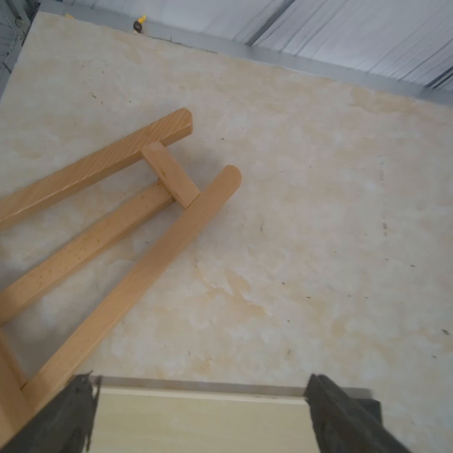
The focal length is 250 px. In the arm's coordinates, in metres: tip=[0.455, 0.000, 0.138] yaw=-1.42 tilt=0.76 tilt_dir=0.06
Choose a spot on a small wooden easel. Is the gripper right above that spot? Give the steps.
Small wooden easel: pixel (0, 400)
Where the gripper would land: (180, 348)
Error right in the picture: about -0.115 m
Error up in the picture: about -0.024 m
Picture right, in the arm's axes = (cos(yaw), sin(yaw)) = (cos(-1.42), sin(-1.42)) = (0.150, -0.989)
Picture up, in the arm's axes = (-sin(yaw), cos(yaw)) = (0.989, 0.150)
Move = error right * picture right + error up * picture up = -0.115 * (0.150, -0.989) + (-0.024) * (0.989, 0.150) = (-0.041, 0.110) m
Goal = tip + move = (0.455, 0.000) + (-0.041, 0.110) = (0.414, 0.110) m
Length of the move = sqrt((-0.041)^2 + 0.110^2) = 0.117 m
Lined up (within 0.02 m)? 0.117 >= 0.02, so no
